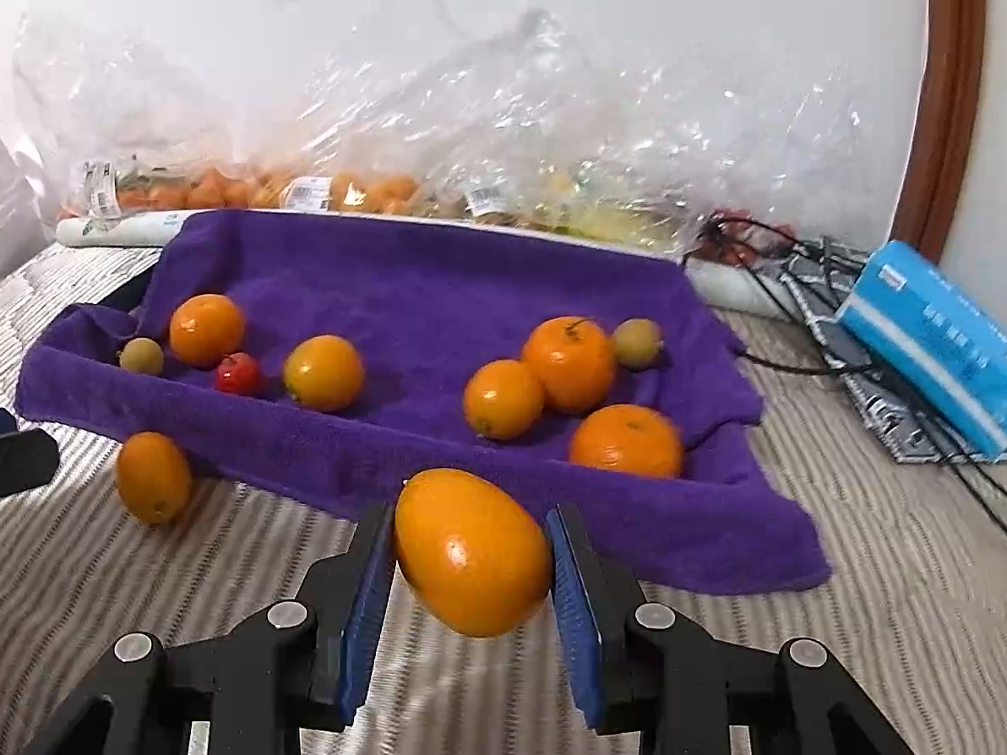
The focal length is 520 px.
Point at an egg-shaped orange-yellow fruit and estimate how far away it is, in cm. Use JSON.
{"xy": [472, 555], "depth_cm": 9.9}
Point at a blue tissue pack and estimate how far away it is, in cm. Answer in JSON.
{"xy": [905, 311], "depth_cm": 23.9}
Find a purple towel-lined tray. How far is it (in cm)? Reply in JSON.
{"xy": [430, 303], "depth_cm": 31.3}
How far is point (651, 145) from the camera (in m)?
0.375
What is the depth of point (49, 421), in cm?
20.9
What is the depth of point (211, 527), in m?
0.175
